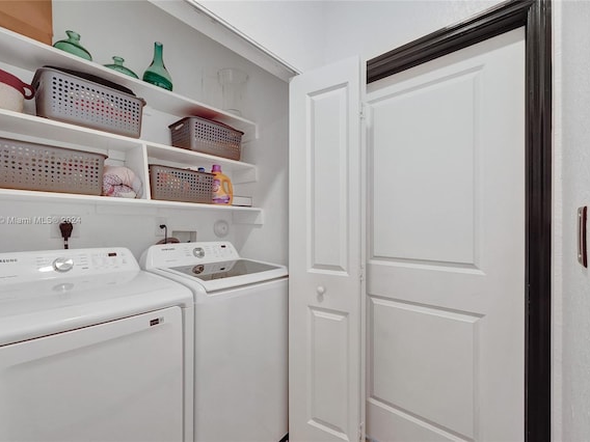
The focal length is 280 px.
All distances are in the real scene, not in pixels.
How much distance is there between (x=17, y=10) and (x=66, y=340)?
141cm

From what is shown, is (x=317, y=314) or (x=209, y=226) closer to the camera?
(x=317, y=314)

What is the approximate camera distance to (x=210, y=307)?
1.21m

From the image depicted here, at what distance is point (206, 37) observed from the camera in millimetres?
2063

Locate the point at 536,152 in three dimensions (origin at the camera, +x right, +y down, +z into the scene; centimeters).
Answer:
(92, -26, 113)

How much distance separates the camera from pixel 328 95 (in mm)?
1443

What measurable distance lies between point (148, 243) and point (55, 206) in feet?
1.71

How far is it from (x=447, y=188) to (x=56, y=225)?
6.54 ft

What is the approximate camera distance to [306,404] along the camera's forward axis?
1520 millimetres

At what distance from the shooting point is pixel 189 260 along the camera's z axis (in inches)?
68.4

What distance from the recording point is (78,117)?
1.22 metres

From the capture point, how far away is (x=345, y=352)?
1414mm

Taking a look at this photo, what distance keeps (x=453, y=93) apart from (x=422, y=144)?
10.1 inches

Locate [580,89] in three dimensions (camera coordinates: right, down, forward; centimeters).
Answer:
(61, -28, 64)

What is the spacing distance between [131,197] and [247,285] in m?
0.78

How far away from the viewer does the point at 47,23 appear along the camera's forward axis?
1.28 meters

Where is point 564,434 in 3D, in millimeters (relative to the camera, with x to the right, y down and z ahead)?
(724, 576, 802)

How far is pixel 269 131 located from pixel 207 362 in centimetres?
151

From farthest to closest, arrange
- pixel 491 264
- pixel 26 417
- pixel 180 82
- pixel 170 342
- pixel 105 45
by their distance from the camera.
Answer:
pixel 180 82 > pixel 105 45 > pixel 491 264 > pixel 170 342 > pixel 26 417

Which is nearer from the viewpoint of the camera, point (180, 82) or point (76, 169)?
point (76, 169)

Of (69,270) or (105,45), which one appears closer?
(69,270)

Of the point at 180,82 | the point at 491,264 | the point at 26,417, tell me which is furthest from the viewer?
the point at 180,82

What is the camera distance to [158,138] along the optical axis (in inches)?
71.7
